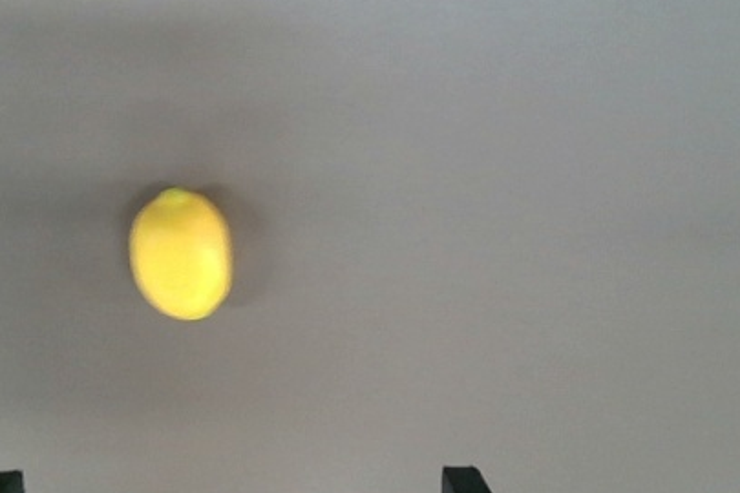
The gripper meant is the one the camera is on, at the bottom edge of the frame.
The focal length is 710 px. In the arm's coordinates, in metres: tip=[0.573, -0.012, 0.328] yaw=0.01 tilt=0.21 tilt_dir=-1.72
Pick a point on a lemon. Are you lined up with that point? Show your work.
Lemon: pixel (179, 238)
Going straight down, the gripper lands at: (275, 156)
Offset right in the image ≈ -0.058 m
Offset up in the image ≈ -0.039 m
Image right, in the arm's axes = (cos(yaw), sin(yaw)) = (cos(0.01), sin(0.01)) = (1.000, 0.010)
Image up, in the arm's axes = (-sin(yaw), cos(yaw)) = (-0.010, 1.000)
Move = offset right × image right + offset up × image up = -0.058 × (1.000, 0.010) + (-0.039) × (-0.010, 1.000) = (-0.058, -0.040) m
New position = tip + move = (0.573, -0.012) + (-0.058, -0.040) = (0.515, -0.052) m
Distance to move = √((-0.058)² + (-0.040)²) = 0.070 m
Lined up (within 0.02 m)? 0.070 ≥ 0.02, so no
